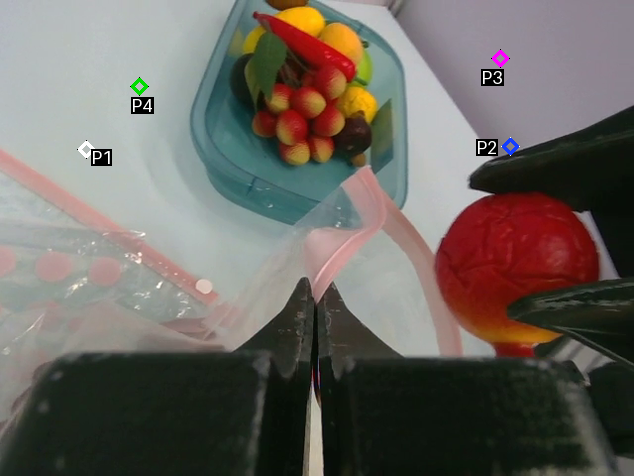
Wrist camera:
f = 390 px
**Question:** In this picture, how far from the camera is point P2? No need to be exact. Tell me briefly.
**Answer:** Around 727mm.

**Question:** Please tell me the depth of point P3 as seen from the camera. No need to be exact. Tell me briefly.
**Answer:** Roughly 698mm from the viewpoint.

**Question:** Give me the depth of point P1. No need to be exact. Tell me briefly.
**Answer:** Looks like 388mm.

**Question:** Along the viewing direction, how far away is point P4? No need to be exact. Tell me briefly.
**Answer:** About 452mm.

